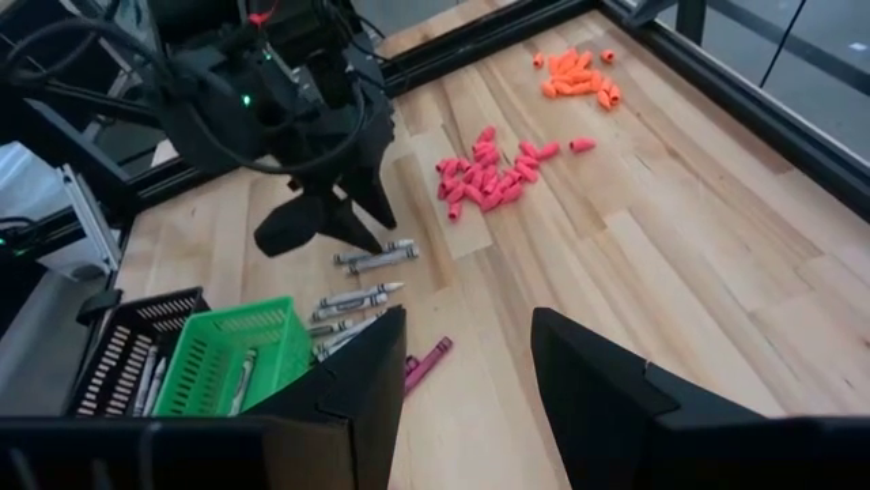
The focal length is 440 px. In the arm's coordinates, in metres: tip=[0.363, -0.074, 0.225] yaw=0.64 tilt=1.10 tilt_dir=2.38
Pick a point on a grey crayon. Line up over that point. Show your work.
Grey crayon: pixel (403, 253)
Where the gripper would land: below the picture
Gap right in the picture ≈ -0.112 m
Gap up in the picture ≈ 0.225 m
Picture right, in the arm's axes = (cos(yaw), sin(yaw)) = (cos(0.64), sin(0.64)) = (0.802, 0.597)
Picture up, in the arm's axes = (-sin(yaw), cos(yaw)) = (-0.597, 0.802)
Move = gap right × picture right + gap up × picture up = -0.112 × (0.802, 0.597) + 0.225 × (-0.597, 0.802) = (-0.224, 0.114) m
New position = tip + move = (0.363, -0.074) + (-0.224, 0.114) = (0.139, 0.040) m
Distance to move = √((-0.224)² + 0.114²) = 0.251 m
Lined up before the move (within 0.02 m)? 0.251 ≥ 0.02, so no
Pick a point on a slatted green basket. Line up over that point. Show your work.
Slatted green basket: pixel (261, 327)
Where the gripper would land: below the picture
Gap right in the picture ≈ -0.238 m
Gap up in the picture ≈ 0.154 m
Picture right, in the arm's axes = (cos(yaw), sin(yaw)) = (cos(0.64), sin(0.64)) = (0.802, 0.597)
Picture up, in the arm's axes = (-sin(yaw), cos(yaw)) = (-0.597, 0.802)
Move = gap right × picture right + gap up × picture up = -0.238 × (0.802, 0.597) + 0.154 × (-0.597, 0.802) = (-0.283, -0.019) m
New position = tip + move = (0.363, -0.074) + (-0.283, -0.019) = (0.080, -0.093) m
Distance to move = √((-0.283)² + (-0.019)²) = 0.284 m
Lined up before the move (within 0.02 m)? 0.284 ≥ 0.02, so no
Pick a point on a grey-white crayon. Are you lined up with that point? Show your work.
Grey-white crayon: pixel (385, 287)
Where the gripper would land: below the picture
Gap right in the picture ≈ -0.128 m
Gap up in the picture ≈ 0.189 m
Picture right, in the arm's axes = (cos(yaw), sin(yaw)) = (cos(0.64), sin(0.64)) = (0.802, 0.597)
Picture up, in the arm's axes = (-sin(yaw), cos(yaw)) = (-0.597, 0.802)
Move = gap right × picture right + gap up × picture up = -0.128 × (0.802, 0.597) + 0.189 × (-0.597, 0.802) = (-0.215, 0.075) m
New position = tip + move = (0.363, -0.074) + (-0.215, 0.075) = (0.148, 0.001) m
Distance to move = √((-0.215)² + 0.075²) = 0.228 m
Lined up (within 0.02 m)? 0.228 ≥ 0.02, so no
